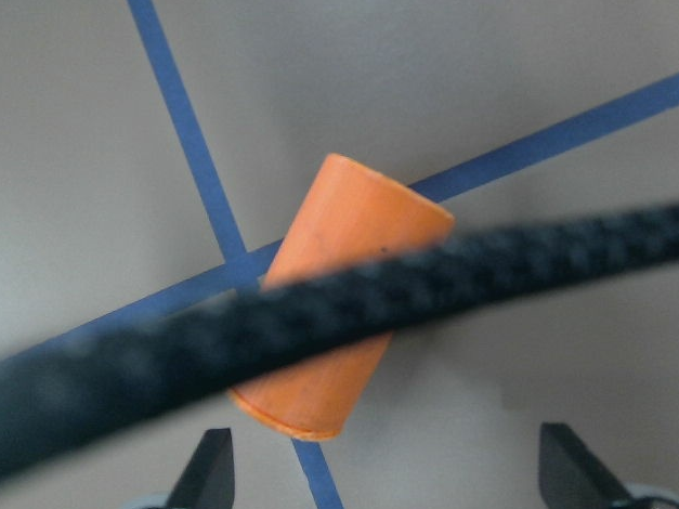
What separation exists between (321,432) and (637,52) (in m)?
0.17

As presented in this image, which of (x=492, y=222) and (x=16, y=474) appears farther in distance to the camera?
(x=492, y=222)

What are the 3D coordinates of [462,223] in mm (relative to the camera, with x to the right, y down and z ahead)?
(46, -12, 187)

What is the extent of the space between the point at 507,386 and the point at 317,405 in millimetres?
75

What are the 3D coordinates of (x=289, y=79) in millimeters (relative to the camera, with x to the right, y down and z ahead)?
(-20, -69, 199)

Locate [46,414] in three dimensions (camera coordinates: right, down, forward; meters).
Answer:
(-0.086, 0.047, 0.147)

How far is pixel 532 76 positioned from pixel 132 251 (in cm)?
17.2

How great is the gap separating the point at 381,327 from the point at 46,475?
17.9 centimetres

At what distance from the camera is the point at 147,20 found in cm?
21.0

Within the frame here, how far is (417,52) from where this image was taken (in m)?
0.19

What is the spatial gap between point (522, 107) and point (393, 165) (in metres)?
0.05

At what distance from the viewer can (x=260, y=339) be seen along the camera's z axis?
0.16 meters

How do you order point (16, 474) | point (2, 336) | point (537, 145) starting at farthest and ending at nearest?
point (2, 336) → point (537, 145) → point (16, 474)

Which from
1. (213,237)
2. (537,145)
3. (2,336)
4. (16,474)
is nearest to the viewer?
(16,474)

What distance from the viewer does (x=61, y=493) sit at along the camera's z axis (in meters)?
0.23

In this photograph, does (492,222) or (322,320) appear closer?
(322,320)

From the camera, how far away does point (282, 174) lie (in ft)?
0.66

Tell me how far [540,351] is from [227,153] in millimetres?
143

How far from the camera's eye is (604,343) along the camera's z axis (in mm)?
177

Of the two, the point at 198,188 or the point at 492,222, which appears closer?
the point at 492,222

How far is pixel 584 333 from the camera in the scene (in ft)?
0.59

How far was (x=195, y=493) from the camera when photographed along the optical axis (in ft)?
0.37

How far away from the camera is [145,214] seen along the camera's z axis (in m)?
0.21
